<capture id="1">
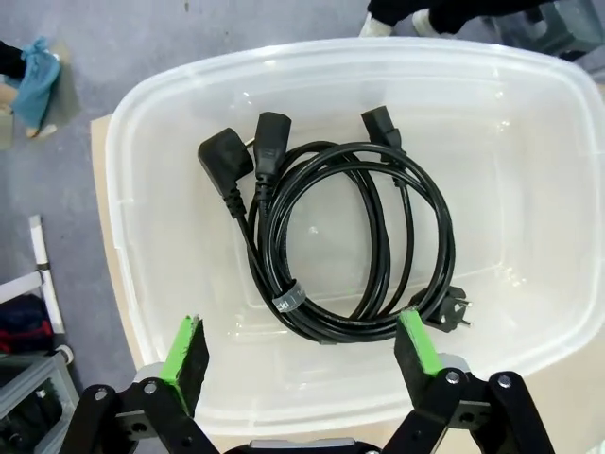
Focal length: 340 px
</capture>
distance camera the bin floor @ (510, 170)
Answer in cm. 26.9
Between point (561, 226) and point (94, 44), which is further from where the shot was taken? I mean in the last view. point (94, 44)
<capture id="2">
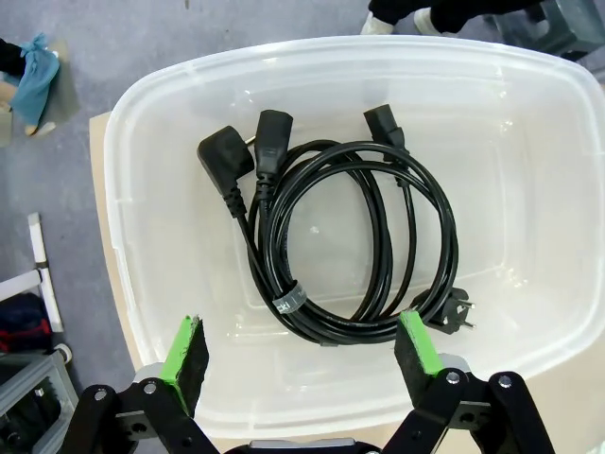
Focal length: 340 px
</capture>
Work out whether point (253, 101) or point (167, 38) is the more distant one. point (167, 38)
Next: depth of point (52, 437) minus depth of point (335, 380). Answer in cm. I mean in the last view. 69.1
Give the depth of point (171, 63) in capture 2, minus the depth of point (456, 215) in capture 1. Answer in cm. 79.1
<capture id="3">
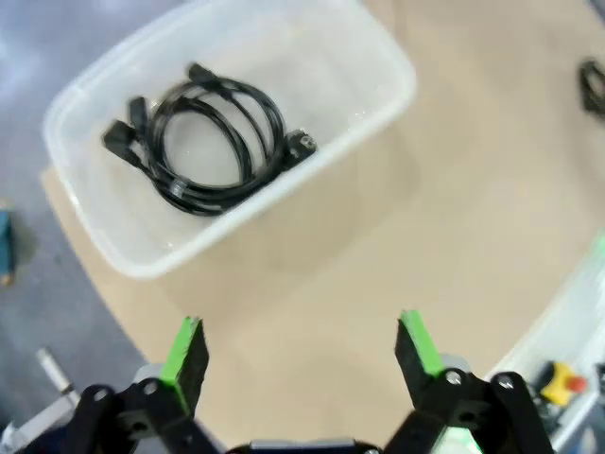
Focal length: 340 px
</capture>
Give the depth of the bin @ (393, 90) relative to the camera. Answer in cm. 31.4
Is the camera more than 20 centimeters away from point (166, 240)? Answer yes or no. Yes.
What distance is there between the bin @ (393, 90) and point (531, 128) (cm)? 30.0
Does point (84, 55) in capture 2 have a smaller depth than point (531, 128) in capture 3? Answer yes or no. No.
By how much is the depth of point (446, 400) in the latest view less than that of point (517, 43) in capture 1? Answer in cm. 91.1
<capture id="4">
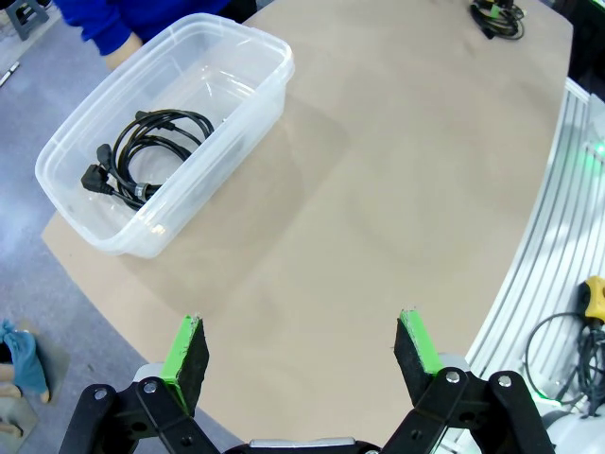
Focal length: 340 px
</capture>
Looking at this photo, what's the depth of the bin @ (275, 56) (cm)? 39.7
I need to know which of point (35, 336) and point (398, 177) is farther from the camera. point (35, 336)
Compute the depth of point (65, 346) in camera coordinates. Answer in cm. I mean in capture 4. 122.1
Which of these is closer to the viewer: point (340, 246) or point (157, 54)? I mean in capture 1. point (340, 246)
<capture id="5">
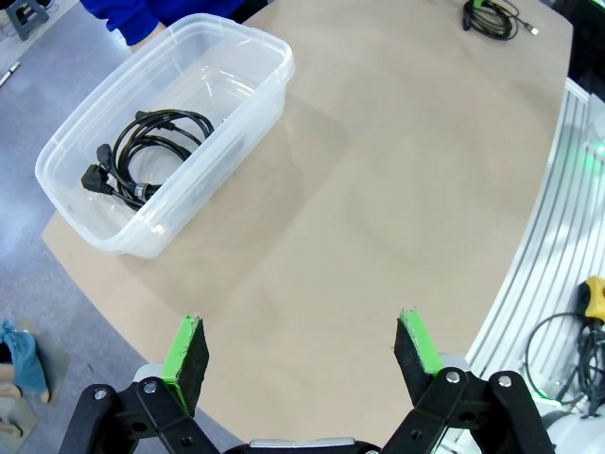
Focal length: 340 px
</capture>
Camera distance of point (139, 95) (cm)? 43.7
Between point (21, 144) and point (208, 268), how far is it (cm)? 215.4
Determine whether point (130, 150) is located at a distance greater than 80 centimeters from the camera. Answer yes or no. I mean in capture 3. No.
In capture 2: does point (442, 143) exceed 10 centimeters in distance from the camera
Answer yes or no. Yes.
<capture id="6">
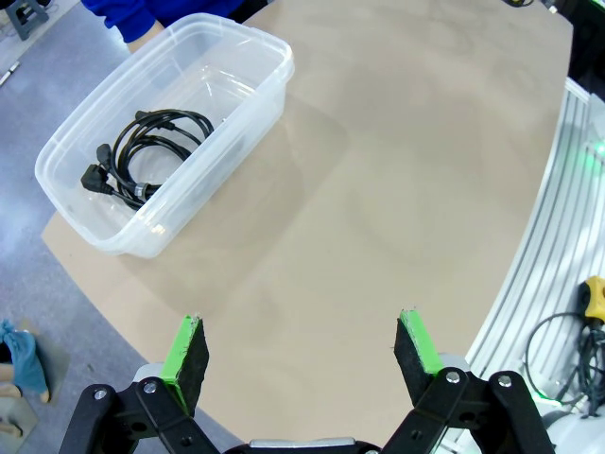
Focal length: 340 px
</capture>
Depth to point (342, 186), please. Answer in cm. 44.7
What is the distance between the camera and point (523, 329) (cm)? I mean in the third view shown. 42.1
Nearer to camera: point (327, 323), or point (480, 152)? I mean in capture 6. point (327, 323)
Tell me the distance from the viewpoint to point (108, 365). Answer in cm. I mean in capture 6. 119.3
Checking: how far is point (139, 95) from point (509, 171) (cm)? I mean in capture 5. 56.8
